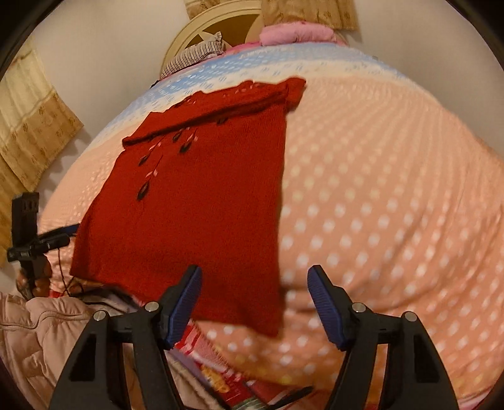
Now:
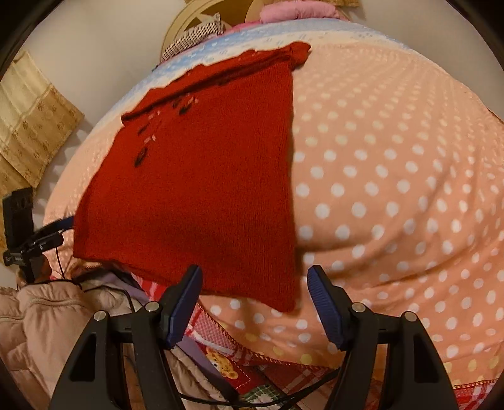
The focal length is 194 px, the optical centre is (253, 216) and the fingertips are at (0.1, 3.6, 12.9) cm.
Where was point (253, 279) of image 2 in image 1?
[243, 310]
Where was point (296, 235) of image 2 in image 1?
[280, 278]
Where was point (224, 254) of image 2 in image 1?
[218, 289]
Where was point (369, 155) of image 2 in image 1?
[347, 210]
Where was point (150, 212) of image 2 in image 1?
[150, 246]
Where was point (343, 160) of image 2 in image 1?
[323, 215]
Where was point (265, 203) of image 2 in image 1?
[254, 253]
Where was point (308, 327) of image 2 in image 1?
[290, 350]
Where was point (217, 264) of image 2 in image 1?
[212, 297]
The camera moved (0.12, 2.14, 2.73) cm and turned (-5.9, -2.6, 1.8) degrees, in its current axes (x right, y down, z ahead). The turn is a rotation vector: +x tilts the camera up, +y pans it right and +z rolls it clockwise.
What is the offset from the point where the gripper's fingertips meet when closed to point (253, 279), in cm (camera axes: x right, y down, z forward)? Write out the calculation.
Same point in image 1: (243, 310)
Lens distortion: small
Corrected for the turn = (243, 310) rotated by (5.9, 2.6, -1.8) degrees = (255, 286)
Parallax in y = 286 - 279 = 7 px, too small to triangulate
Depth: about 13.5 cm
Right of the camera = (x - centre x) * depth / focal length = (253 - 253) * 13.5 / 194 = 0.0 cm
Down from the camera = (y - centre y) * depth / focal length = (279 - 216) * 13.5 / 194 = 4.4 cm
From the fingertips = (right, down, depth) - fingertips = (0.0, 4.4, 13.5) - (0.1, 3.6, 12.9) = (-0.1, 0.8, 0.6) cm
Would closing now pinch that exact spot? maybe
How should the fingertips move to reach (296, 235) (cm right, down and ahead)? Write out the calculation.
Same point in image 1: (280, 278)
Lens distortion: too large to triangulate
Depth: about 12.8 cm
Right of the camera = (x - centre x) * depth / focal length = (296 - 253) * 12.8 / 194 = 2.8 cm
Down from the camera = (y - centre y) * depth / focal length = (235 - 216) * 12.8 / 194 = 1.3 cm
From the fingertips = (right, down, depth) - fingertips = (2.8, 1.3, 12.8) - (0.1, 3.6, 12.9) = (2.7, -2.3, -0.1) cm
Would closing now pinch that exact spot? no
